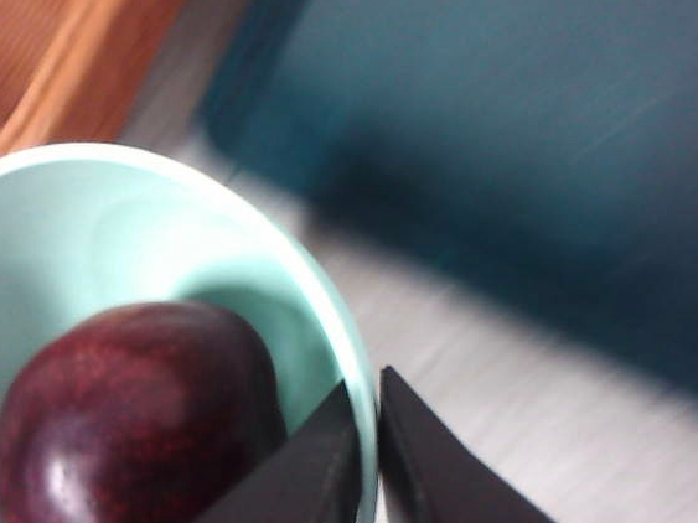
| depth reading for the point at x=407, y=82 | 22.6 cm |
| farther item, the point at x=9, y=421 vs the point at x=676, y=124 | the point at x=676, y=124 |
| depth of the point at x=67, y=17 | 20.3 cm |
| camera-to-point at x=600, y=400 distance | 19.2 cm |
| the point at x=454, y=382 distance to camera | 20.8 cm |
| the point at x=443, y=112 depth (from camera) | 22.0 cm |
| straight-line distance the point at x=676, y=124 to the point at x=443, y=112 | 8.3 cm |
